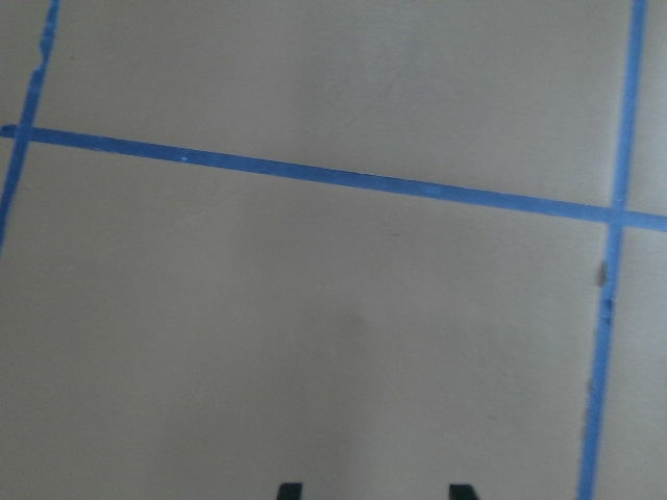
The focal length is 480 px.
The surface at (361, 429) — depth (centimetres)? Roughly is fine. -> Around 30 centimetres
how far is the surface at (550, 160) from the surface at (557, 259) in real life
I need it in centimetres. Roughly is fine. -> Around 7 centimetres
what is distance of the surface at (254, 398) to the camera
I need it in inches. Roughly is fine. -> Around 12 inches
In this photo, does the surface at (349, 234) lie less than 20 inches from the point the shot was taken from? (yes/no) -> Yes
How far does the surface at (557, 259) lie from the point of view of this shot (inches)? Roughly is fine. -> Around 12 inches
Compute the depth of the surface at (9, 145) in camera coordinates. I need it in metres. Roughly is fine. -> Around 0.33 metres
